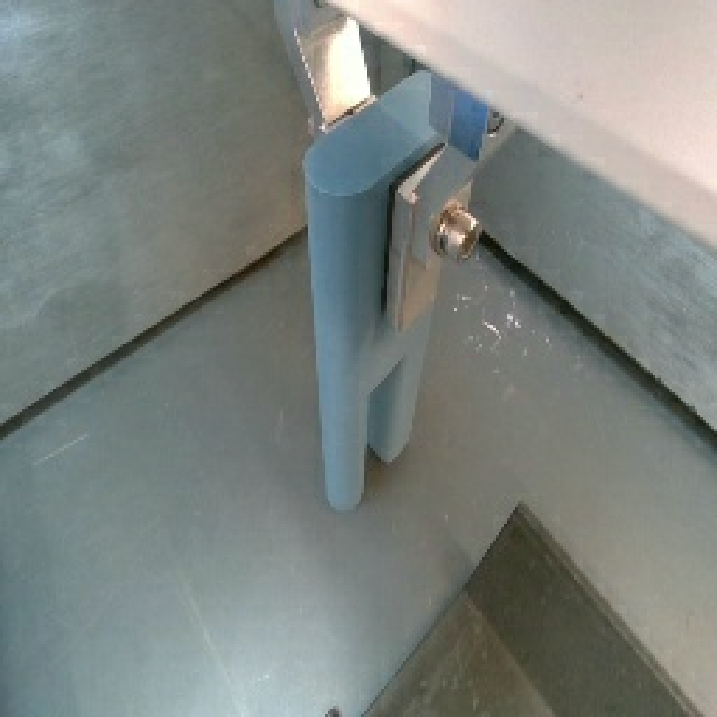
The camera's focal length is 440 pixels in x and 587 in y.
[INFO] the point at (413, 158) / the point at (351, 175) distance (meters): 0.019
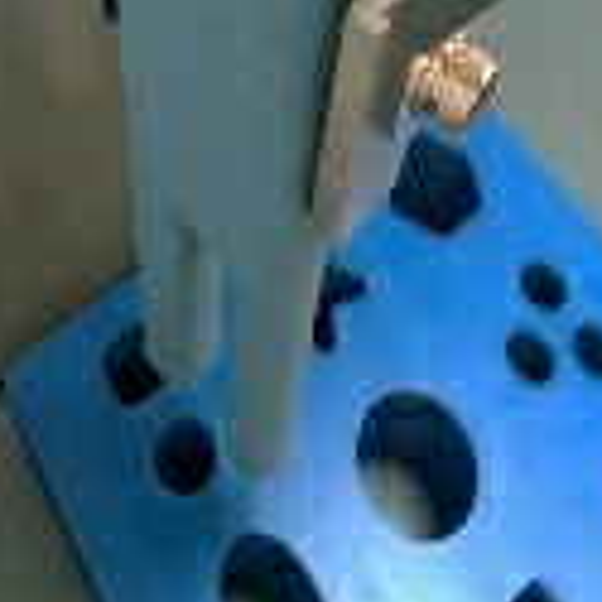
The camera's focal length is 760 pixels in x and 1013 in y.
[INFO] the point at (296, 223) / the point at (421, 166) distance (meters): 0.209
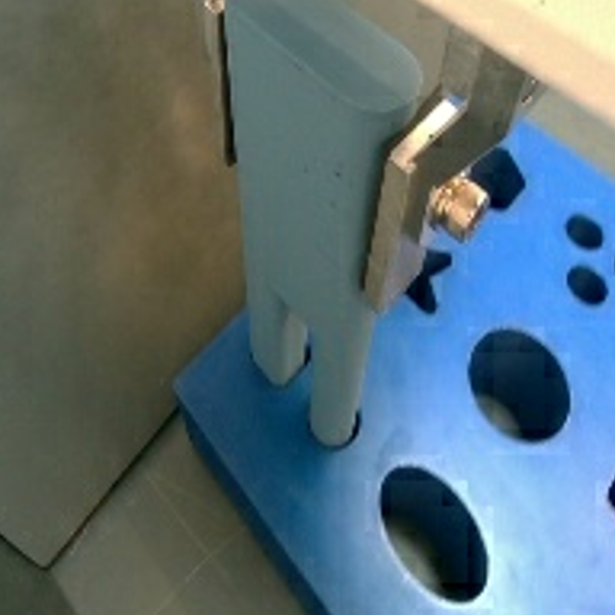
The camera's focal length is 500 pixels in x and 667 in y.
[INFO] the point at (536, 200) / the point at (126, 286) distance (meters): 0.218
